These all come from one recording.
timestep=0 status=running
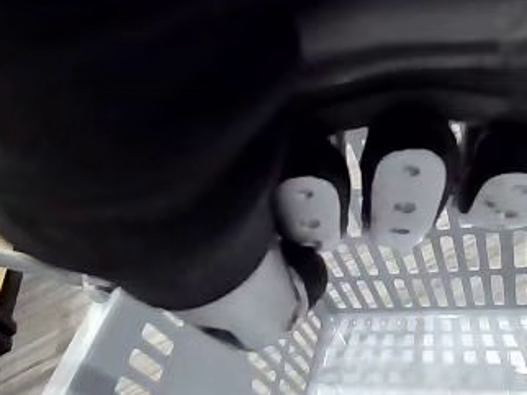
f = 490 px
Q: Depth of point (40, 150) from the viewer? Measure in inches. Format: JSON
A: {"result_in": 2.3}
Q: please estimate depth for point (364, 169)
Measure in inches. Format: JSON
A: {"result_in": 3.4}
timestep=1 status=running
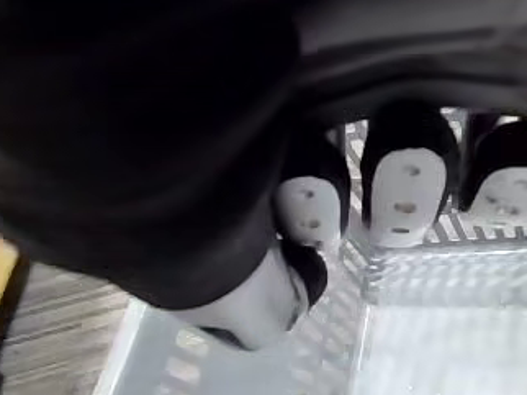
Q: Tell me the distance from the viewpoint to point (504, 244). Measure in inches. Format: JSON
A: {"result_in": 13.7}
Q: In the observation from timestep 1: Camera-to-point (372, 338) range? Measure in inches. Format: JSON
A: {"result_in": 13.9}
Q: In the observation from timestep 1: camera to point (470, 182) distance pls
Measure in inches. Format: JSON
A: {"result_in": 3.6}
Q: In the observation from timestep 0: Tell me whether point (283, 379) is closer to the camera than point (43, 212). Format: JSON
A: {"result": false}
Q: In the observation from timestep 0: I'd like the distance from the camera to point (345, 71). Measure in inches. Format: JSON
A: {"result_in": 3.0}
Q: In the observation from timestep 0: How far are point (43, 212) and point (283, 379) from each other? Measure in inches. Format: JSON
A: {"result_in": 12.4}
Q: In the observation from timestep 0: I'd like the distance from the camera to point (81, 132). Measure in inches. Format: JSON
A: {"result_in": 2.3}
